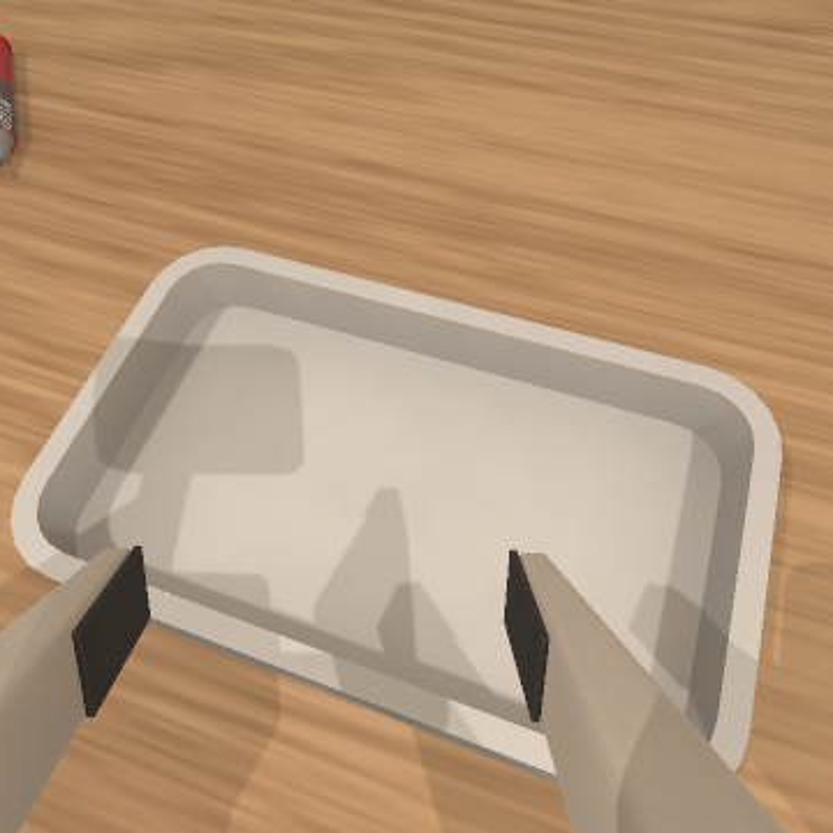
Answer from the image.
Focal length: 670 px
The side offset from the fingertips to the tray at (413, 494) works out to 20 millimetres to the right.
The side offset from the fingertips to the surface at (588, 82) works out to 106 millimetres to the right.
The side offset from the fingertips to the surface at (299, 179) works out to 28 millimetres to the left.
